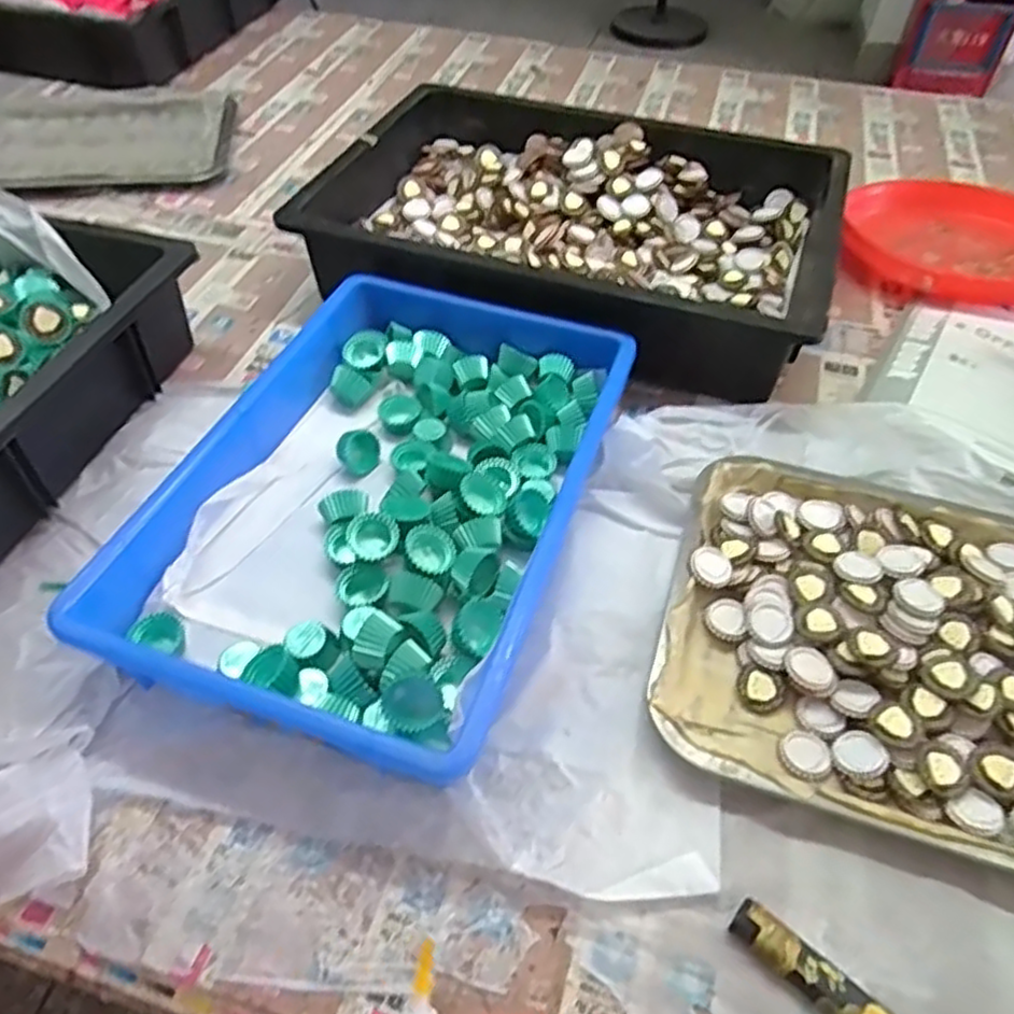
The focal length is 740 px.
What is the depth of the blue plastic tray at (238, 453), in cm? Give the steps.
Edges: (427, 288), (260, 721)
Real size: about 31.3 cm
Apparent size = sqrt((427 - 260)^2 + (721 - 288)^2) = 464 px
Distance from the camera = focal length * real size / apparent size = 740 * 31.3 / 464 = 49.9 cm
